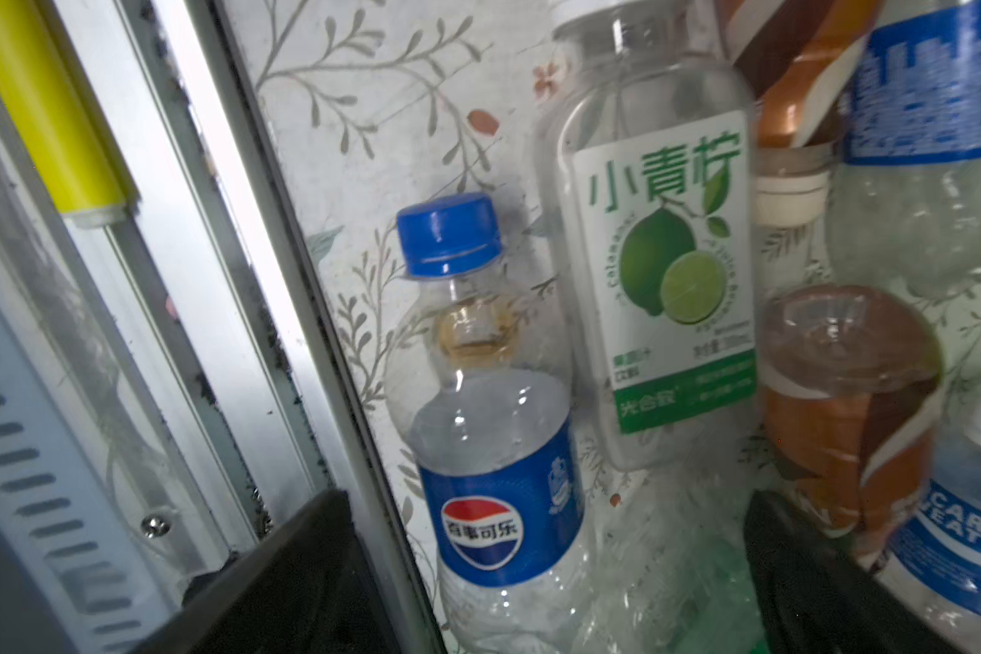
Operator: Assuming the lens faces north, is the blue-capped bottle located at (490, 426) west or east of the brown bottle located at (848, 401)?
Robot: west
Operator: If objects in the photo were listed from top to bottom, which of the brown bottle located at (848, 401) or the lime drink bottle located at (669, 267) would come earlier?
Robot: the lime drink bottle
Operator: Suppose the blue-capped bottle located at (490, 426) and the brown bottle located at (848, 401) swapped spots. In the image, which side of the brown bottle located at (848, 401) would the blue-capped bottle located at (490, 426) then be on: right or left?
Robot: right
